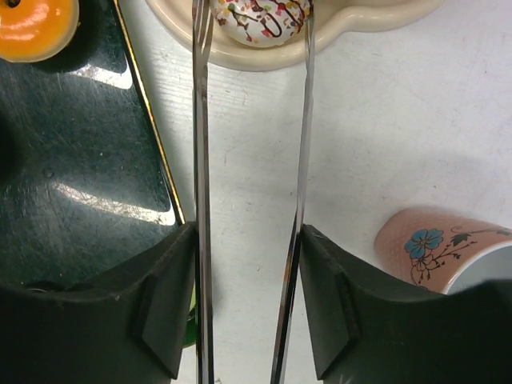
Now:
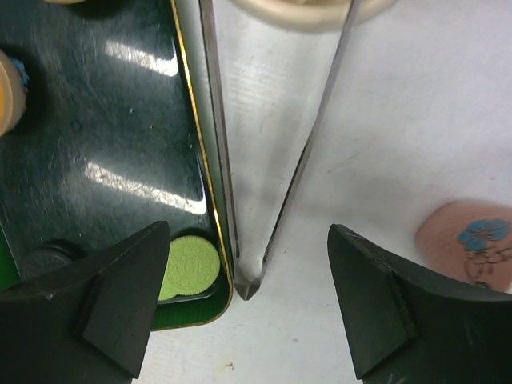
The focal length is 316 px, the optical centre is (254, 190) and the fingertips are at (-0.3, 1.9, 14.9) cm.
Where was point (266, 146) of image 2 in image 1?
[231, 176]
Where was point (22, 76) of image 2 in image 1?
out of view
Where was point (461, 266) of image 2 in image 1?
[408, 273]
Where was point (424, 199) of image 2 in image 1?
[378, 210]
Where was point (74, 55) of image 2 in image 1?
[42, 107]
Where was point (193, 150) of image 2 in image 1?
[163, 185]
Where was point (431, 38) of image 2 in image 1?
[368, 69]
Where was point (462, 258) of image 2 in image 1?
[409, 265]
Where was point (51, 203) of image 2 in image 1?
[29, 247]
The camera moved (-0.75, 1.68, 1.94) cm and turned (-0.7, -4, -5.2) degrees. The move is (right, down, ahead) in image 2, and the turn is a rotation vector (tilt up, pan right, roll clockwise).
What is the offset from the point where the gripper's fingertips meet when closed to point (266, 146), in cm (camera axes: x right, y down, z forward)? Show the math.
Match in image 1: (231, 176)
Lens distortion: small
Without the rotation = (231, 176) rotated by (0.7, 4, 5.2) degrees = (255, 171)
Shift in y = 171 - 146 = 25 px
Pixels from centre = 171 - 190 = -19 px
Depth = (focal length * move down - pixels from centre * move ahead) / shift = (316 * 1.68 - (-19) * 1.94) / 25 = (530.88 - (-36.86)) / 25 = 567.74 / 25 = 22.7 cm
Right of the camera = (x - centre x) * depth / focal length = (266 - 254) * 22.7 / 316 = 0.9 cm
Down from the camera = (y - centre y) * depth / focal length = (146 - 190) * 22.7 / 316 = -3.2 cm
Offset = (right, down, depth) - fingertips = (0.9, -3.2, 22.7) - (-0.3, 1.9, 14.9) = (1.2, -5.1, 7.8) cm
Is that point where the fingertips would close? no
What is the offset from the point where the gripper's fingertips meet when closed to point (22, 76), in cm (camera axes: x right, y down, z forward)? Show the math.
Match in image 1: out of view, so can't triangulate
Depth ~ 20.6 cm
Right of the camera ~ -15.4 cm
Down from the camera ~ -7.6 cm
Offset = (right, down, depth) - fingertips = (-15.4, -7.6, 20.6) - (-0.3, 1.9, 14.9) = (-15.1, -9.5, 5.7) cm
Is that point where the fingertips would close? no
